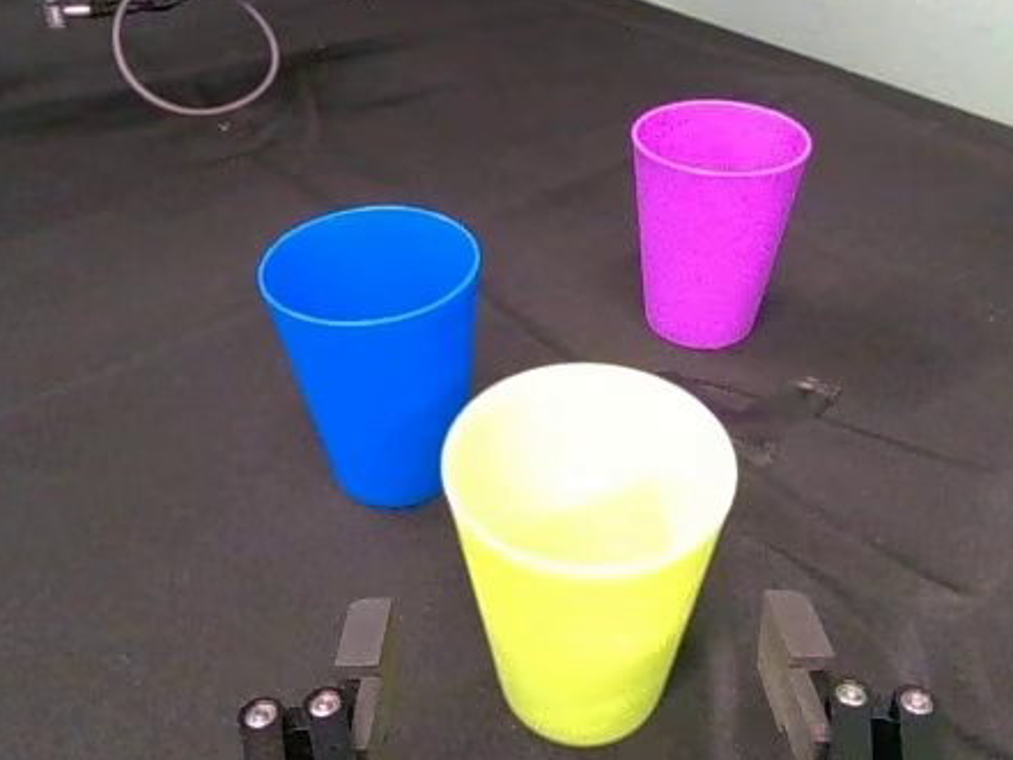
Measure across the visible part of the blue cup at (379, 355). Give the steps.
Actual size ≈ 5.3 cm
Opposite edges: (301, 387), (474, 318)
Size in the image = √((474 − 301)² + (387 − 318)²) = 186 px
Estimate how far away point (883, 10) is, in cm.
83.4
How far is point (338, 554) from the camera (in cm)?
27.9
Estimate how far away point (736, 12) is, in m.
0.979
